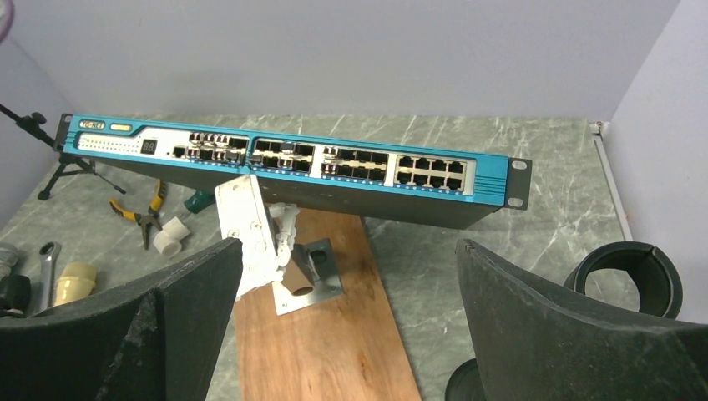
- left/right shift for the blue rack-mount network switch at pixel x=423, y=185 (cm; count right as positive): 5.9
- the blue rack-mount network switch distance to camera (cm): 30.9
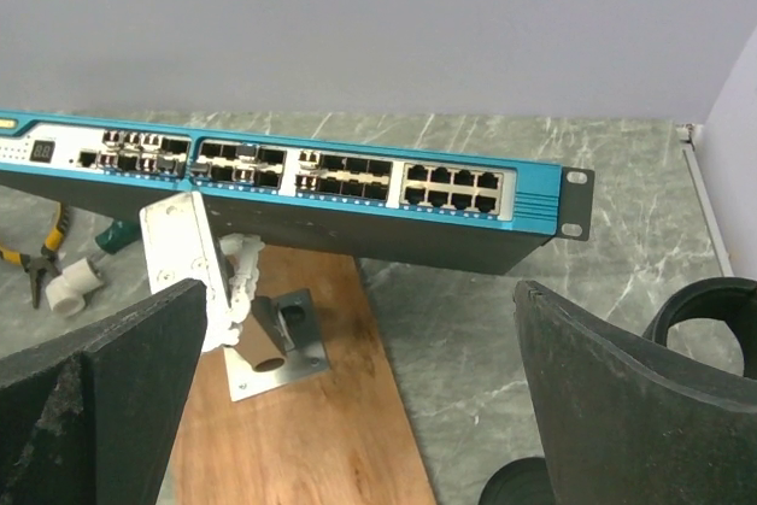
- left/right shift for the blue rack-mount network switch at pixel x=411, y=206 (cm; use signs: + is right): 2.6
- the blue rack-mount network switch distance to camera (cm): 31.5
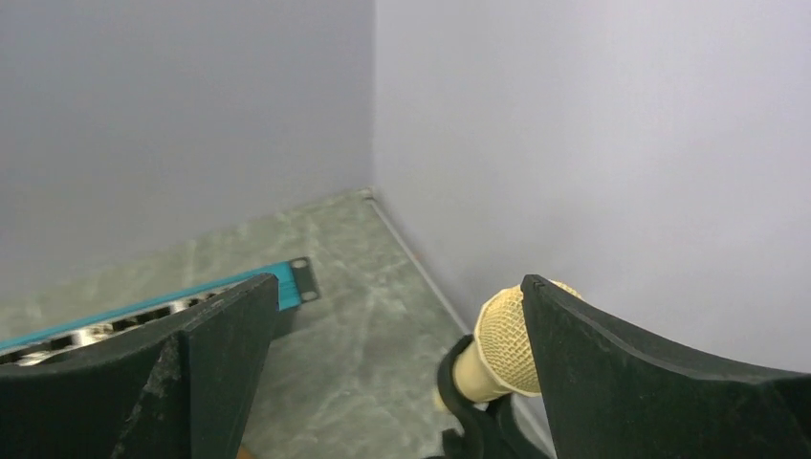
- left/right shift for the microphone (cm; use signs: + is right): 4.1
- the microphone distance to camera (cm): 18.1
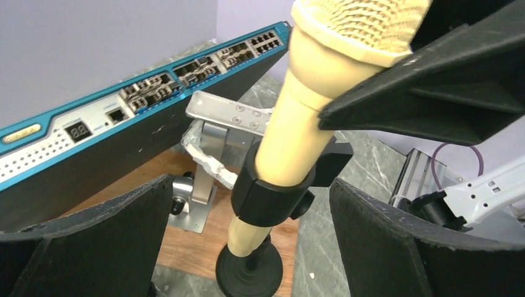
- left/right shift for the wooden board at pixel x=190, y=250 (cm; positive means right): -11.4
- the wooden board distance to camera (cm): 44.5
